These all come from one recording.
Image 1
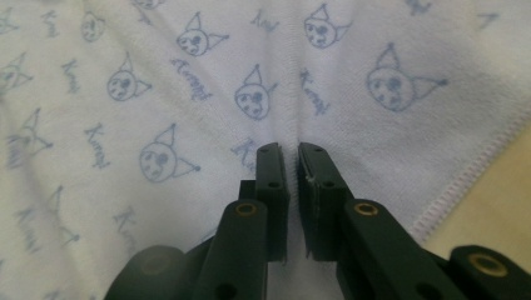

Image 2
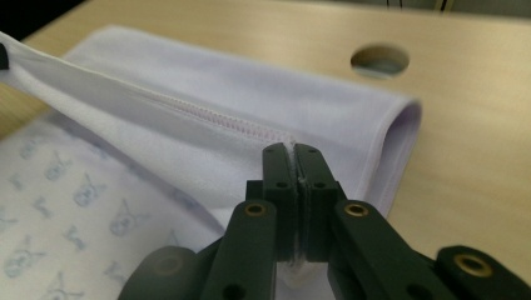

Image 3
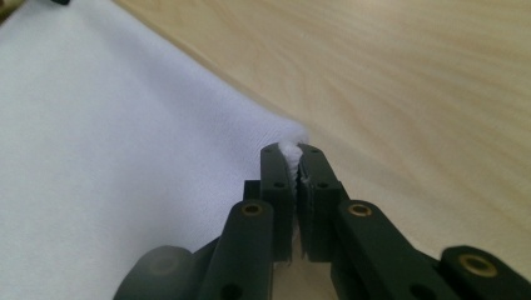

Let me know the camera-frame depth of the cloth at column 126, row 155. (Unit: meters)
0.164 meters
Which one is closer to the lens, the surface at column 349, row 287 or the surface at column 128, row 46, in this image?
The surface at column 349, row 287
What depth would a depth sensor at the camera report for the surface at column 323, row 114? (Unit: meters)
0.138 meters
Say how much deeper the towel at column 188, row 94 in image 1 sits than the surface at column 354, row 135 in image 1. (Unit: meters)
0.031 meters
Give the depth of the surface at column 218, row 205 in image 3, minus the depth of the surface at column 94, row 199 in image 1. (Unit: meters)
-0.027 meters
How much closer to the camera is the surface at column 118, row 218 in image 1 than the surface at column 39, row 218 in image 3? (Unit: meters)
0.029 meters
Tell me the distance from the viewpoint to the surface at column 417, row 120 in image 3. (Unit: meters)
0.125 meters
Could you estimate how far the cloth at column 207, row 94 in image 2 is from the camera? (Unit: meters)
0.227 meters
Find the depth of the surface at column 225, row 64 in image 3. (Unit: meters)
0.174 meters
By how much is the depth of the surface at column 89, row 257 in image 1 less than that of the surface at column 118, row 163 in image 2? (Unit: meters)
0.096 meters
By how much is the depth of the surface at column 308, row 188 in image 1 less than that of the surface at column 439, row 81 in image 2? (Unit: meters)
0.133 meters
